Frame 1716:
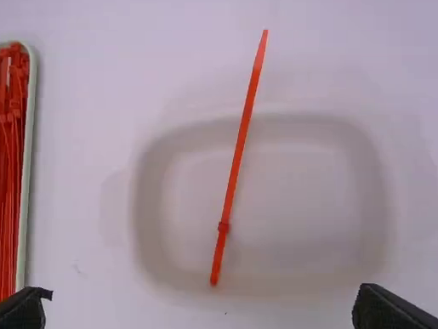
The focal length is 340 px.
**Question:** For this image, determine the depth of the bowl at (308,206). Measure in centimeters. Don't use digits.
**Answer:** twenty-seven centimetres

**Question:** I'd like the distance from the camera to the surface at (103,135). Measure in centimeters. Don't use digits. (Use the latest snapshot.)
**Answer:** thirty-two centimetres

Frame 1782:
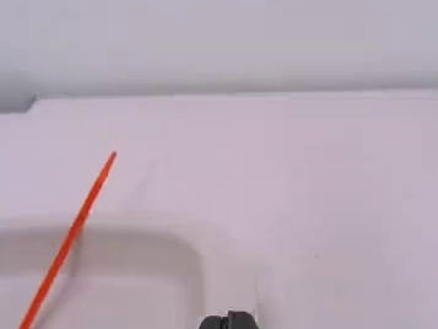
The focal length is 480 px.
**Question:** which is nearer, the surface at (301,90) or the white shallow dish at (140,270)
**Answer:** the white shallow dish at (140,270)

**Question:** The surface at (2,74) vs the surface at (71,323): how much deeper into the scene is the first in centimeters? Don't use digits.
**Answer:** twenty-seven centimetres

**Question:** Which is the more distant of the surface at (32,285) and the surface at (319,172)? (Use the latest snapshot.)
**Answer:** the surface at (319,172)

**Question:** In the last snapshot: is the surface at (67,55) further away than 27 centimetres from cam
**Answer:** yes

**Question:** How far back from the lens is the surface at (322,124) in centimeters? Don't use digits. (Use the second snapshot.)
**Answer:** fifty centimetres

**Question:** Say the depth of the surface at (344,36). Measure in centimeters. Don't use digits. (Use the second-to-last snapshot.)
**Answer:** twenty-nine centimetres

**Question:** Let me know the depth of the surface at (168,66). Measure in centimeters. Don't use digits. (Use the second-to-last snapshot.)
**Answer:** thirty-two centimetres

